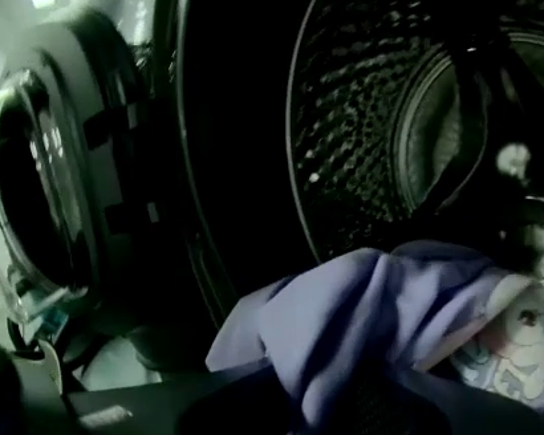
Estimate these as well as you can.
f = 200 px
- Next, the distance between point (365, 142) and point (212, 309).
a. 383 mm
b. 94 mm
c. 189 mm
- a
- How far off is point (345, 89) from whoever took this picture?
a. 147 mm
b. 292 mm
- b
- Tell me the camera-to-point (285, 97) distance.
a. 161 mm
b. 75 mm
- a
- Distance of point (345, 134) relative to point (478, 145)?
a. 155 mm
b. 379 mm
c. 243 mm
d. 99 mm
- c
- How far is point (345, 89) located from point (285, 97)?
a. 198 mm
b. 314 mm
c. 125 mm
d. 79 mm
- a
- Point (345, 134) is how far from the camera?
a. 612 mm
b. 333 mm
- b
